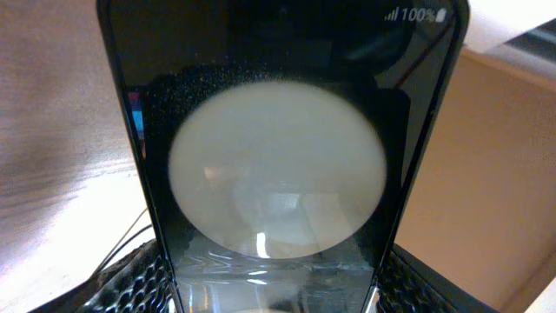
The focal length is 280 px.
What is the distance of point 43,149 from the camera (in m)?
0.210

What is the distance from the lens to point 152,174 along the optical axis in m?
0.075

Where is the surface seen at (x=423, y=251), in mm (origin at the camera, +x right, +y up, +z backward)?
(428, -279, -827)

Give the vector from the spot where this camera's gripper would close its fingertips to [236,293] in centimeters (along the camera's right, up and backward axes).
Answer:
(-1.4, -1.5, -0.5)

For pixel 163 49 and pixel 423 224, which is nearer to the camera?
pixel 163 49

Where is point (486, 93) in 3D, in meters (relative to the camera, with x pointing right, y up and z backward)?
(0.540, 0.165, -0.724)

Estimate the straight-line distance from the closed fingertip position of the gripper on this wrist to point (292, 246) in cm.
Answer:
1.0

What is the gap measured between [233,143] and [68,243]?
302mm

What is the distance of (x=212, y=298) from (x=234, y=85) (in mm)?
76

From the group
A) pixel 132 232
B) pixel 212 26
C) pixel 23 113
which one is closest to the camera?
pixel 212 26

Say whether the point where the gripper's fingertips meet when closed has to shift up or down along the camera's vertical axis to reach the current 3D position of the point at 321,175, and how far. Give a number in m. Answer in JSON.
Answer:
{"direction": "up", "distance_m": 0.029}

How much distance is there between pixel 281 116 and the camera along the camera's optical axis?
0.070 meters

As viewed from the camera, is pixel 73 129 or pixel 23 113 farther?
pixel 73 129

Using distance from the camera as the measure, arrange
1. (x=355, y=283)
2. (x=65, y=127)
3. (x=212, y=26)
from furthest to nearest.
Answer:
(x=65, y=127)
(x=355, y=283)
(x=212, y=26)

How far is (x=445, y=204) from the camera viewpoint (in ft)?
2.595

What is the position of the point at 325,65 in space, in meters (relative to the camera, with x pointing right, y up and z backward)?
(0.011, 0.021, -0.065)

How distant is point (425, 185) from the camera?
2.632 ft

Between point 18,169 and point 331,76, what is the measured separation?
24.3cm

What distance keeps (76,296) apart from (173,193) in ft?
0.100

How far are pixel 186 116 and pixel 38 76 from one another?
181 millimetres

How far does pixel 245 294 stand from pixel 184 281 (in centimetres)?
2.2

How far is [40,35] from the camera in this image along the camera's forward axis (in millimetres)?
172

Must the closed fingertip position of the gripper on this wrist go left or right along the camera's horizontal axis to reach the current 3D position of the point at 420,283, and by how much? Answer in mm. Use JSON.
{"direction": "right", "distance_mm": 38}

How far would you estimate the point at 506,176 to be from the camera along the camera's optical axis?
2.403 ft

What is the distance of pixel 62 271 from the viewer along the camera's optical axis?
295mm

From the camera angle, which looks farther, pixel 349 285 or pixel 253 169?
pixel 349 285

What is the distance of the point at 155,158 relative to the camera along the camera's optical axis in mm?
73
